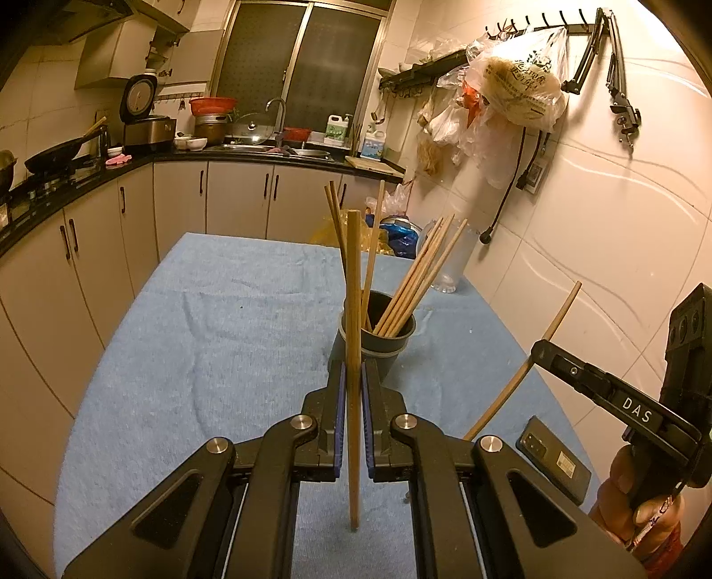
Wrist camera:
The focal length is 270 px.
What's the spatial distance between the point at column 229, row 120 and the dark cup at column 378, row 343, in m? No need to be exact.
1.81 metres
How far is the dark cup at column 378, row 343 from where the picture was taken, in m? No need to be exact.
0.27 metres
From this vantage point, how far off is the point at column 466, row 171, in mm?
871 millimetres
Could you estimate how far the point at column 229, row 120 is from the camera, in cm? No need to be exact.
136 centimetres
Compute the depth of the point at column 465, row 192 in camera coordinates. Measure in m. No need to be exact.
0.89 metres
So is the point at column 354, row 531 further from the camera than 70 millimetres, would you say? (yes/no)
yes
